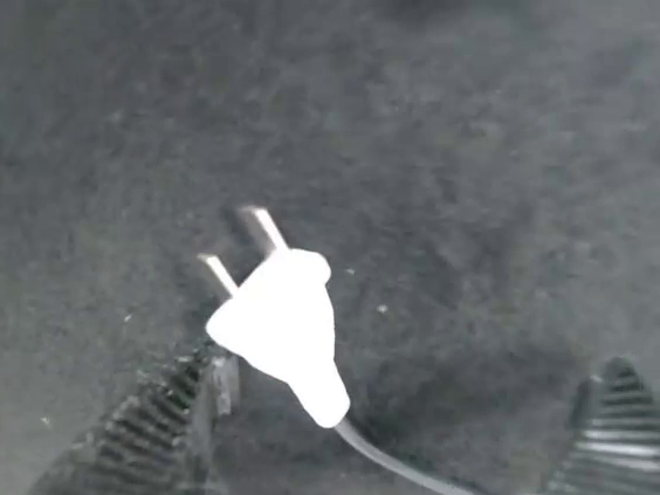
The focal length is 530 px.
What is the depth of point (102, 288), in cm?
10.9
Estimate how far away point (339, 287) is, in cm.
11.0
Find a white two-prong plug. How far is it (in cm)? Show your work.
Position in the image: (279, 323)
Opposite edges: (249, 364), (329, 265)
Apparent size = √((329 − 249)² + (364 − 265)²) = 127 px
True size ≈ 2.6 cm
Distance = focal length × true size ÷ apparent size = 530 × 2.6 ÷ 127 = 10.9 cm
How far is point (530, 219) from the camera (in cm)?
10.3
